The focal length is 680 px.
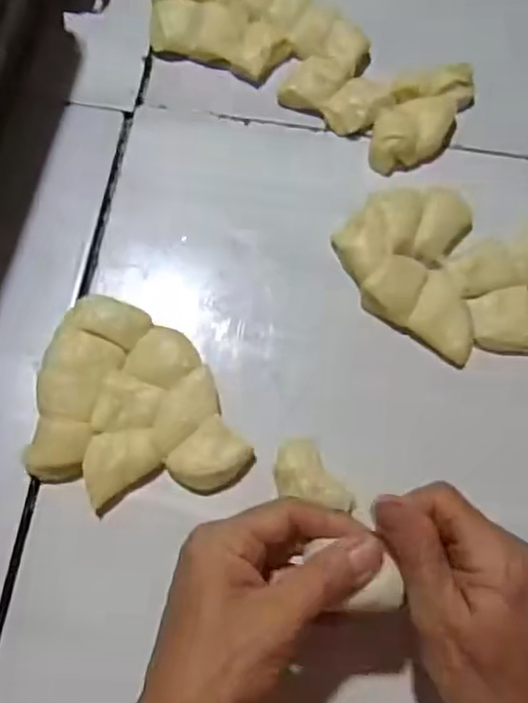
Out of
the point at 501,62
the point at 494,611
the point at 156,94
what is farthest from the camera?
the point at 501,62

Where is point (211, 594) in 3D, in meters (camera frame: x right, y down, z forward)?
(-0.023, 0.107, 0.307)

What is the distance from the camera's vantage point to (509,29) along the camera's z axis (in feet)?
2.314

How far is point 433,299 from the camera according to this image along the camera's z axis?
1.505ft

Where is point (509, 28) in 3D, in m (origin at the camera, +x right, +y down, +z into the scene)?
(0.257, -0.339, 0.705)

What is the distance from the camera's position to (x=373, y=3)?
0.764m

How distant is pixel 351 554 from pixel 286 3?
432 millimetres

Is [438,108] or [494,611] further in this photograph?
[438,108]

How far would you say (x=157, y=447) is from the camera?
1.397 ft

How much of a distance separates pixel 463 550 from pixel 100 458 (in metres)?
0.215

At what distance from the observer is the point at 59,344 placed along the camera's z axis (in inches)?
17.21

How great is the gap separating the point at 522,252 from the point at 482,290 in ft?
0.142

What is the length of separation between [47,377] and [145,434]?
0.072 metres

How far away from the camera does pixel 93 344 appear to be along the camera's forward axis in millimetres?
437

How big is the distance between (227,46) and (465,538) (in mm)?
400

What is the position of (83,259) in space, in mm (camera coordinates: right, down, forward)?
(-127, -65, 480)

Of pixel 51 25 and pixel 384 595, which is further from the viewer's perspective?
pixel 51 25

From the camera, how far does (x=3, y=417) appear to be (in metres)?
0.447

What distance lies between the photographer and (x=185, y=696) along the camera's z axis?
0.967 ft

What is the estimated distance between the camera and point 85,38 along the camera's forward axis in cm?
53.7

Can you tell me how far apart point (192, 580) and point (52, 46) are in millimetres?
431

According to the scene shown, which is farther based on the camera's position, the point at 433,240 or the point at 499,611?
the point at 433,240

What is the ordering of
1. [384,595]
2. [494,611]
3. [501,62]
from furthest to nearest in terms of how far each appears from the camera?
[501,62] → [384,595] → [494,611]
